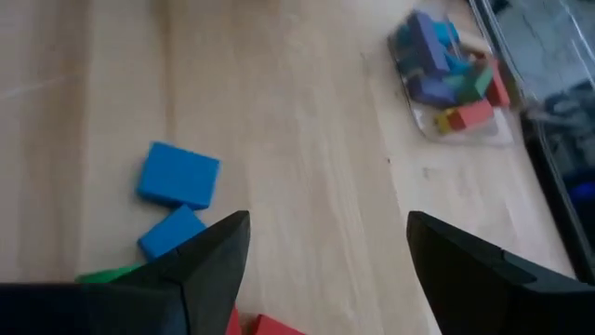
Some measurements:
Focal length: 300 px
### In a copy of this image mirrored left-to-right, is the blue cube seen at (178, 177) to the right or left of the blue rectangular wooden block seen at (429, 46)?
Right

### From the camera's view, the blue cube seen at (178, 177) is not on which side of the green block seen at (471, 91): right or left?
Right

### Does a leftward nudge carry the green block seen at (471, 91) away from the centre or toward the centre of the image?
Toward the centre

